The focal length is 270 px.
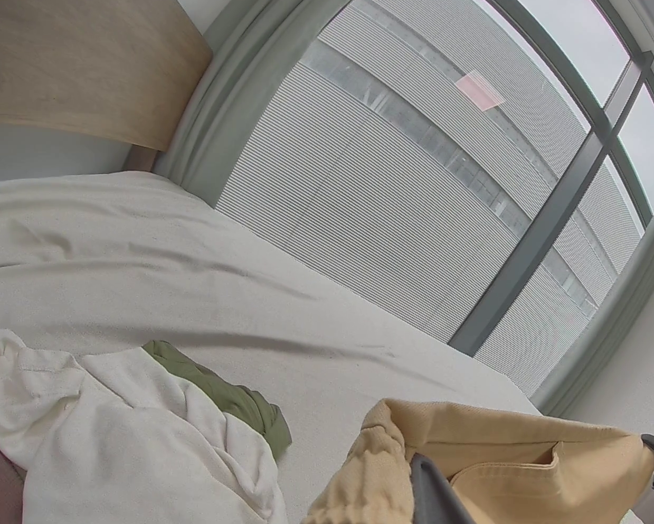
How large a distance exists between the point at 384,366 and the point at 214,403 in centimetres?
41.3

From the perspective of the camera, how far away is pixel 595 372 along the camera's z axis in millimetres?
1155

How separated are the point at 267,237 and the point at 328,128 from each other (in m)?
0.50

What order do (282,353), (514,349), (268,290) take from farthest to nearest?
(514,349) > (268,290) > (282,353)

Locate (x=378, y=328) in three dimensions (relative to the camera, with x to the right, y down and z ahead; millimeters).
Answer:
(152, 199, 796)

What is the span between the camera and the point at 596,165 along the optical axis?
101.3cm

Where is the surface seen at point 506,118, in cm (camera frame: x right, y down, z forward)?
(81.8, -74.9, 109.7)

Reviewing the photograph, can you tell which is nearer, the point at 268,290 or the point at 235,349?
the point at 235,349

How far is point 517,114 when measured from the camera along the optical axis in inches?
43.00

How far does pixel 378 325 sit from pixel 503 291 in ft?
2.66

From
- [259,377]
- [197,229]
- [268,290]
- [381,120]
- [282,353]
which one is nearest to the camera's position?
[259,377]

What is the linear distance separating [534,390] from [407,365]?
143.3cm

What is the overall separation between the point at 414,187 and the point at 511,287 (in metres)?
0.69

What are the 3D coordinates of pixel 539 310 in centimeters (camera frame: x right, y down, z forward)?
(116.6, 23.5, 120.2)

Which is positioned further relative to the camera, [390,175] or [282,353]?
[390,175]

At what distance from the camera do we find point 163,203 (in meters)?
0.72

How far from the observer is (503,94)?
42.16 inches

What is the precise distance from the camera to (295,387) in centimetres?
34.7

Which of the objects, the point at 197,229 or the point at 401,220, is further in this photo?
the point at 401,220

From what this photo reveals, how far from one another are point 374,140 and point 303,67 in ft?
1.38

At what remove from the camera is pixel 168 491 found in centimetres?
11.8

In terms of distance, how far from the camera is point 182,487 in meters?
0.13

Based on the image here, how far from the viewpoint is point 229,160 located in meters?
0.98
